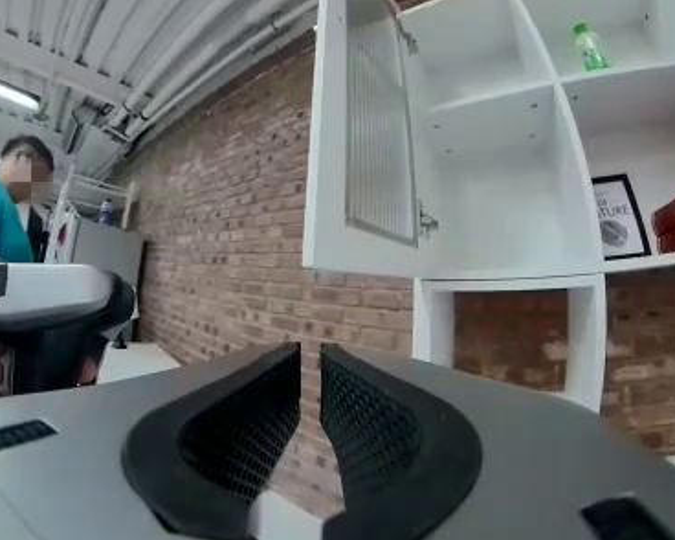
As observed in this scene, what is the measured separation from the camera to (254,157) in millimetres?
1244

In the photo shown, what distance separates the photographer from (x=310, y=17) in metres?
1.09

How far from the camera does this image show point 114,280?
0.12 meters

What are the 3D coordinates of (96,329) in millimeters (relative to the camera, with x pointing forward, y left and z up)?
(127, 134, -41)

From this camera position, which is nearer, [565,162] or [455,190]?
[565,162]

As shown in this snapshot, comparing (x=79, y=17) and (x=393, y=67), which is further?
(x=79, y=17)

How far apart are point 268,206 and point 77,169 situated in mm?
4464

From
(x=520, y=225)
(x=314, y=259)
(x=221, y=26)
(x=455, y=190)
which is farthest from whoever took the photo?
(x=221, y=26)

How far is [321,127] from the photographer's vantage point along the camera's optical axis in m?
0.24

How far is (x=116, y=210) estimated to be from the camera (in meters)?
2.18

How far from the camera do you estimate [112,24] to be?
44.99 inches

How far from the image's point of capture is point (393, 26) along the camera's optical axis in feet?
1.44

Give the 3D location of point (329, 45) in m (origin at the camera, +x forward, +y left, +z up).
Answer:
(0.253, 0.005, 0.257)

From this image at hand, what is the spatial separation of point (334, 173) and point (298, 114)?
1.05 meters

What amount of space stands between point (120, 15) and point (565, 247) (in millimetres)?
2717

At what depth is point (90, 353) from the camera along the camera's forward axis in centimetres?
13.3

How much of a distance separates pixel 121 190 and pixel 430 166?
2732mm

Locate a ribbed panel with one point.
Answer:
(362, 120)
